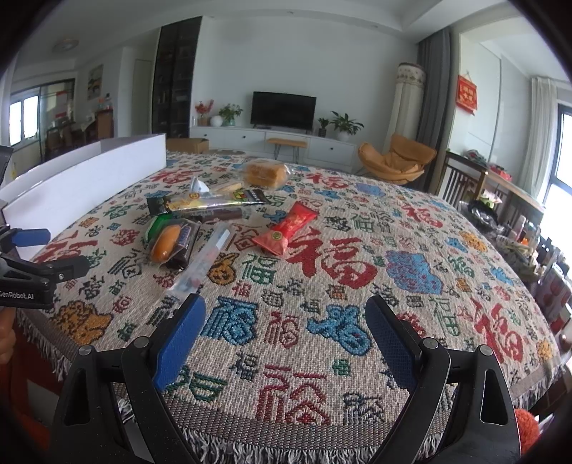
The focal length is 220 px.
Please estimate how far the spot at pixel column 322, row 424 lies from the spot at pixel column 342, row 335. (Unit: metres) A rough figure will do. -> I'd say 0.09 m.
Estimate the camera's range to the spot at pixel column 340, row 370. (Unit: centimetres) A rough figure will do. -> The spot at pixel column 340, row 370 sits about 15 cm away.
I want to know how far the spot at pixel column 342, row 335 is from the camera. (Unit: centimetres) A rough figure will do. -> It's about 18 cm away.
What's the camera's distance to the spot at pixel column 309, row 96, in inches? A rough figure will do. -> The camera is 99 in from the spot at pixel column 309, row 96.
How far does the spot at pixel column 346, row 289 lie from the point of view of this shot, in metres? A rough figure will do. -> About 0.23 m from the camera.
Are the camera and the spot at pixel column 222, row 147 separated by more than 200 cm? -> yes
